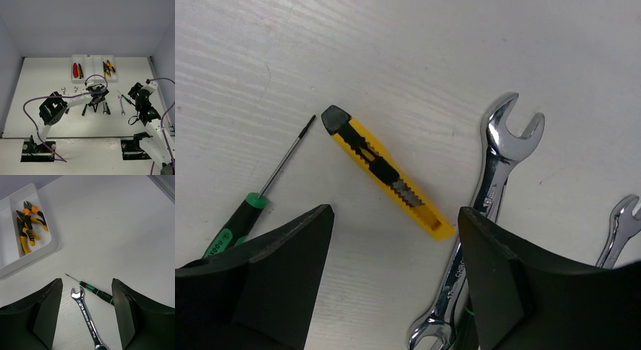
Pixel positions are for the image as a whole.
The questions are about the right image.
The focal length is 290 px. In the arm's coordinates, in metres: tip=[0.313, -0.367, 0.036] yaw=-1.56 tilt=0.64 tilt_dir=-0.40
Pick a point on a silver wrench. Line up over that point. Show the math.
Silver wrench: pixel (490, 193)
Spot straight below the gripper: (388, 203)
Offset right in the image: about 0.061 m
Offset up in the image: about 0.001 m
Image right, in the arm's axes = (cos(yaw), sin(yaw)) = (cos(-1.56), sin(-1.56)) = (0.011, -1.000)
Image up, in the arm's axes = (-sin(yaw), cos(yaw)) = (1.000, 0.011)
Move = offset right * image right + offset up * image up = 0.061 * (0.011, -1.000) + 0.001 * (1.000, 0.011) = (0.002, -0.061) m
Target = tip + move = (0.313, -0.367) + (0.002, -0.061) = (0.315, -0.428) m
Length of the move = sqrt(0.002^2 + (-0.061)^2) = 0.061 m
Lined up before the move (within 0.02 m)? 0.061 >= 0.02, so no
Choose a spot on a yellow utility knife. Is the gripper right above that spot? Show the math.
Yellow utility knife: pixel (386, 171)
Spot straight below the gripper: (388, 203)
Offset right in the image: about -0.003 m
Offset up in the image: about 0.020 m
Image right, in the arm's axes = (cos(yaw), sin(yaw)) = (cos(-1.56), sin(-1.56)) = (0.011, -1.000)
Image up, in the arm's axes = (-sin(yaw), cos(yaw)) = (1.000, 0.011)
Move = offset right * image right + offset up * image up = -0.003 * (0.011, -1.000) + 0.020 * (1.000, 0.011) = (0.020, 0.003) m
Target = tip + move = (0.313, -0.367) + (0.020, 0.003) = (0.333, -0.364) m
Length of the move = sqrt(0.020^2 + 0.003^2) = 0.02022 m
Lined up (within 0.02 m)? 0.02022 >= 0.02, so no
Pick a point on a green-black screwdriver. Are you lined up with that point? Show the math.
Green-black screwdriver: pixel (244, 218)
Spot straight below the gripper: (388, 203)
Offset right in the image: about -0.073 m
Offset up in the image: about 0.002 m
Image right, in the arm's axes = (cos(yaw), sin(yaw)) = (cos(-1.56), sin(-1.56)) = (0.011, -1.000)
Image up, in the arm's axes = (-sin(yaw), cos(yaw)) = (1.000, 0.011)
Move = offset right * image right + offset up * image up = -0.073 * (0.011, -1.000) + 0.002 * (1.000, 0.011) = (0.001, 0.073) m
Target = tip + move = (0.313, -0.367) + (0.001, 0.073) = (0.314, -0.294) m
Length of the move = sqrt(0.001^2 + 0.073^2) = 0.073 m
Lined up (within 0.02 m)? 0.073 >= 0.02, so no
